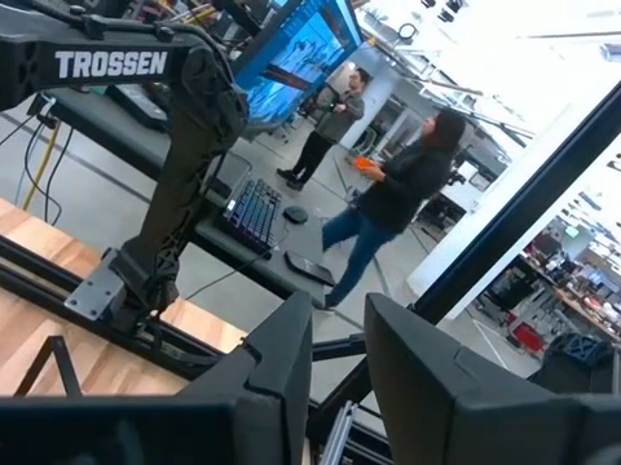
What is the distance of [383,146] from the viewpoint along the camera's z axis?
5127mm

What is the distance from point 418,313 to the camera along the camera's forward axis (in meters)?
0.616

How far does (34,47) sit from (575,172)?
54.9 centimetres

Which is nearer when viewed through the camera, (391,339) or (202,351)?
(391,339)

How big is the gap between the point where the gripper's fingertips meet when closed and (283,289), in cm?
87.5

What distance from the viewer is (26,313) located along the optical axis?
555 millimetres

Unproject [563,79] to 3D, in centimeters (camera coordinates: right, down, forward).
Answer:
(261.0, -158.4, 436.2)

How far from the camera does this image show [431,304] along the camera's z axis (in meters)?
0.606

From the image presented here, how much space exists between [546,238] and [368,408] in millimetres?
4783

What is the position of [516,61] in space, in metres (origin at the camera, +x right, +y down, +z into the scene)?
(2.293, -1.907, 4.697)

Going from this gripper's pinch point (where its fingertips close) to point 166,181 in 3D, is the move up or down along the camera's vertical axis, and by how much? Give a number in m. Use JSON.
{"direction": "up", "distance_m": 0.082}

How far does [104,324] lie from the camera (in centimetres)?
60.3

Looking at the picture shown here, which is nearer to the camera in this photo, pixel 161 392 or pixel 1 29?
pixel 1 29

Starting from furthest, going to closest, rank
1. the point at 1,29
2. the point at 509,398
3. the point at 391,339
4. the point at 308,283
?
the point at 308,283, the point at 1,29, the point at 391,339, the point at 509,398

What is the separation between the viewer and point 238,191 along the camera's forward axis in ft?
3.729

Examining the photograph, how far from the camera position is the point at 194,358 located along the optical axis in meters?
0.640

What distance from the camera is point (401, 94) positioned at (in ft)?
16.813

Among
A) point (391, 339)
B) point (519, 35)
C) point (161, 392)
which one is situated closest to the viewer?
point (391, 339)

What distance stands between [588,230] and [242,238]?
4813 mm

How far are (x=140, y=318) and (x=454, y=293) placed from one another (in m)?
0.457

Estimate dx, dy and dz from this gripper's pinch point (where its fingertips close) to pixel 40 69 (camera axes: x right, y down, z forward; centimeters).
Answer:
(-18.1, -12.5, 15.4)

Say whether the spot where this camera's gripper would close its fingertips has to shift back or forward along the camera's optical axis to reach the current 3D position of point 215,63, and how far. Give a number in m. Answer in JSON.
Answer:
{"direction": "forward", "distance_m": 0.287}

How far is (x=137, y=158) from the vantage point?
100.5cm

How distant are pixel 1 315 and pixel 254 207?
676mm

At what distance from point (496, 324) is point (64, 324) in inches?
211.29

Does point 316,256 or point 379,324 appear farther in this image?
point 316,256

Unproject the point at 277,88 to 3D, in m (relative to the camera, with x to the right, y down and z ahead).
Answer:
(-0.082, -0.356, 1.037)
